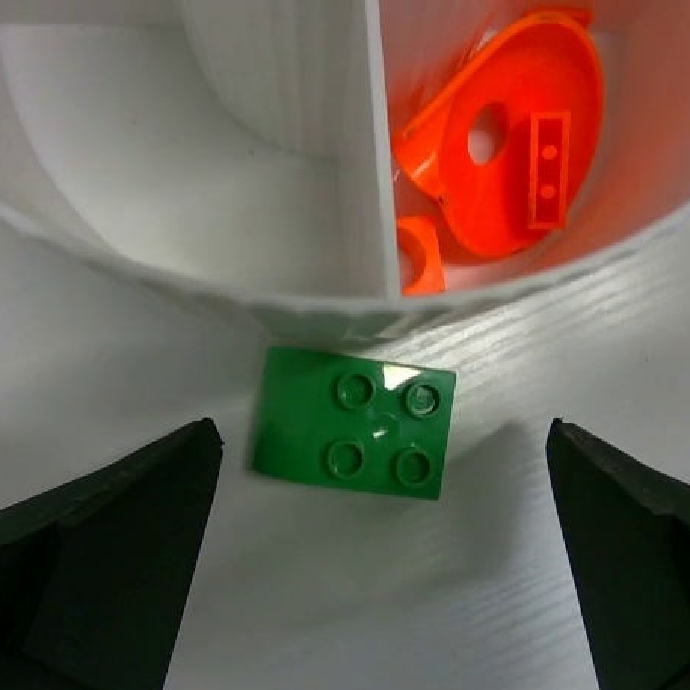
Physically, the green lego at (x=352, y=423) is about 0.048m in length.
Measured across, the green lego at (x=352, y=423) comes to 0.031m.
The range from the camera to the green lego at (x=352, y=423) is 0.141m.
